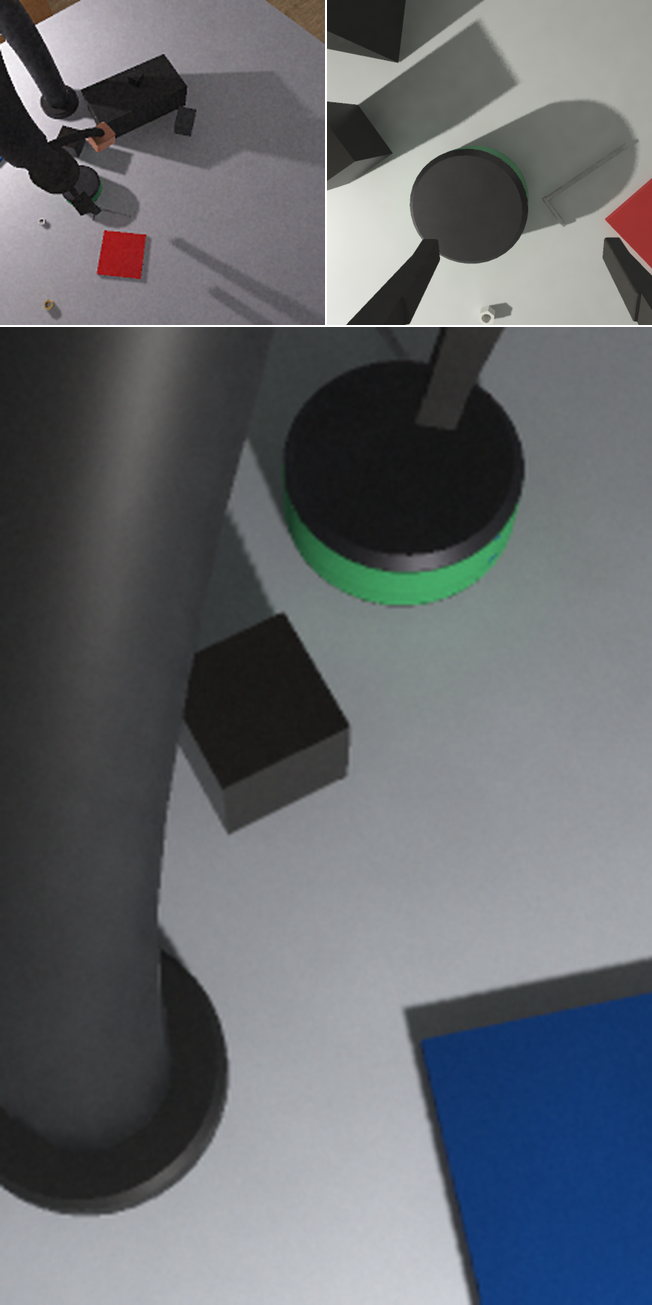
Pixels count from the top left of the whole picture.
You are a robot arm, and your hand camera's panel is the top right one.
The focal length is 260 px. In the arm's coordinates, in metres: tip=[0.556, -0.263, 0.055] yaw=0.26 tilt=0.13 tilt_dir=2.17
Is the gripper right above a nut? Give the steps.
Nut: pixel (486, 319)
Where the gripper would land: (524, 220)
Error right in the picture ≈ -0.034 m
Error up in the picture ≈ -0.103 m
Picture right, in the arm's axes = (cos(yaw), sin(yaw)) = (cos(0.26), sin(0.26)) = (0.966, 0.257)
Picture up, in the arm's axes = (-sin(yaw), cos(yaw)) = (-0.257, 0.966)
Move = error right × picture right + error up × picture up = -0.034 × (0.966, 0.257) + (-0.103) × (-0.257, 0.966) = (-0.006, -0.108) m
Goal = tip + move = (0.556, -0.263) + (-0.006, -0.108) = (0.550, -0.371) m
Length of the move = √((-0.006)² + (-0.108)²) = 0.108 m
Lined up (within 0.02 m)? 0.108 ≥ 0.02, so no
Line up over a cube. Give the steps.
Cube: pixel (340, 145)
Where the gripper would land: (524, 220)
Error right in the picture ≈ -0.117 m
Error up in the picture ≈ 0.055 m
Picture right, in the arm's axes = (cos(yaw), sin(yaw)) = (cos(0.26), sin(0.26)) = (0.966, 0.257)
Picture up, in the arm's axes = (-sin(yaw), cos(yaw)) = (-0.257, 0.966)
Move = error right × picture right + error up × picture up = -0.117 × (0.966, 0.257) + 0.055 × (-0.257, 0.966) = (-0.127, 0.023) m
Goal = tip + move = (0.556, -0.263) + (-0.127, 0.023) = (0.429, -0.240) m
Length of the move = √((-0.127)² + 0.023²) = 0.129 m
Lined up before the move (within 0.02 m)? 0.129 ≥ 0.02, so no
